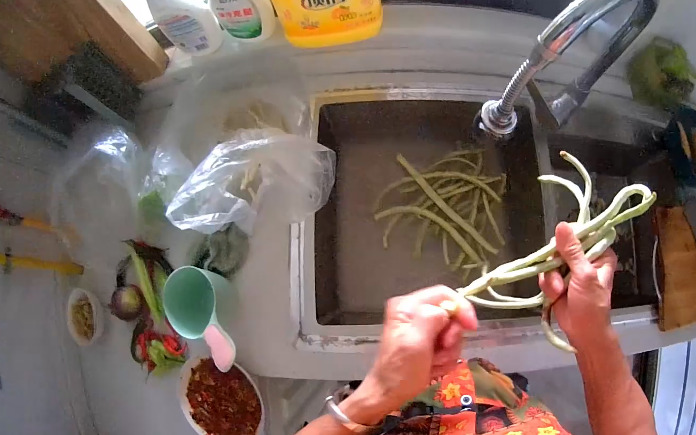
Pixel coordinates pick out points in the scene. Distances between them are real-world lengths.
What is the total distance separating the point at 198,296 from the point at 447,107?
581mm

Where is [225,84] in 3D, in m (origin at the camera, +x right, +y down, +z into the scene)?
(-0.231, -0.247, 0.544)

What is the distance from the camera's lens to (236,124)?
1.767 ft

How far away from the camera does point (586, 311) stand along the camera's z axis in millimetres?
227

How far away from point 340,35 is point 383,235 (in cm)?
37.3

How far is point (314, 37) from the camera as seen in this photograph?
1.420 ft

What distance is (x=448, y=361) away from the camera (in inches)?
9.63

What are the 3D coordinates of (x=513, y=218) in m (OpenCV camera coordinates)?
(0.325, -0.005, 0.598)

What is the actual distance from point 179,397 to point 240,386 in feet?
0.452

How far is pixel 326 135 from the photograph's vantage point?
0.661 m

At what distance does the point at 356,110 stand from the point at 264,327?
0.444 metres

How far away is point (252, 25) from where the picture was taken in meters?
0.453

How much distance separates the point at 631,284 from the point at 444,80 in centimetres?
60.1

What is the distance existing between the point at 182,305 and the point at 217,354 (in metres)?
0.098

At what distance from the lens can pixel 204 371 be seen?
0.477m

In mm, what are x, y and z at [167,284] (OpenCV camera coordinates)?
(-271, 87, 430)

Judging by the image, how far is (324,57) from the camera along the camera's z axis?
548 mm

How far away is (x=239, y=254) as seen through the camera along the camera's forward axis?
508mm
